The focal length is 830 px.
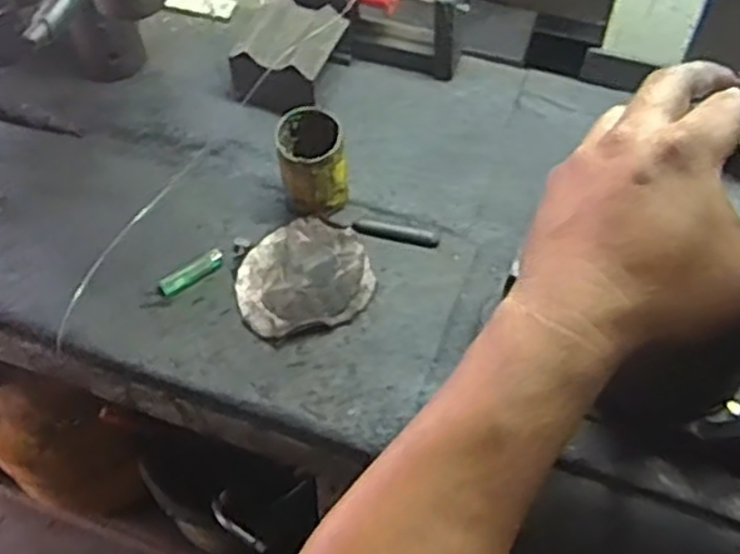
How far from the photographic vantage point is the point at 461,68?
3.723 feet

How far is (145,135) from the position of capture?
1.058m

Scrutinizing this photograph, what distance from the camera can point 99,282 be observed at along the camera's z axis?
919 mm

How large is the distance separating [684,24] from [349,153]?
1.568 feet

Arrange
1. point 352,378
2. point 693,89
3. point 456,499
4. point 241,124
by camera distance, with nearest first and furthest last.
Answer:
point 456,499, point 693,89, point 352,378, point 241,124

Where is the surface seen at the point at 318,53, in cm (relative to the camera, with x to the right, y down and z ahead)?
(-6.4, -27.9, 102.7)

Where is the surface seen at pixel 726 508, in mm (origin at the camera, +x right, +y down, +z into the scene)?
(212, 138, 509)

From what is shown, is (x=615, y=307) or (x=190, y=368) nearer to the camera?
(x=615, y=307)

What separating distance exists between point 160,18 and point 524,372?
987mm

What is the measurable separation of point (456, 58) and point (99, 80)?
49.1 centimetres

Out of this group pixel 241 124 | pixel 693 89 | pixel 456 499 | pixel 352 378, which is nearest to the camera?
pixel 456 499

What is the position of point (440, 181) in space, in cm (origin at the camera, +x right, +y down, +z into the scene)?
(8.4, -11.5, 101.1)

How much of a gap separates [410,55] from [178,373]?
1.785 ft

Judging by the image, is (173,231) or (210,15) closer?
(173,231)

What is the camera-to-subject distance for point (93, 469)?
4.157 ft

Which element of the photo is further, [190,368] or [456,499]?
[190,368]

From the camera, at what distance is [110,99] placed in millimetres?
1105

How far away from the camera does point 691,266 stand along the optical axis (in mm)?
370

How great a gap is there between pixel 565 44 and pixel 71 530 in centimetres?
129.4

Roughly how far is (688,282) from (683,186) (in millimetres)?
42

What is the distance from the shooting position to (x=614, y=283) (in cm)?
37.8

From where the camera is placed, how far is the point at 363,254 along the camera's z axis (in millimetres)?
951

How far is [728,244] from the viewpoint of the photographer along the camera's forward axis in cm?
37.1
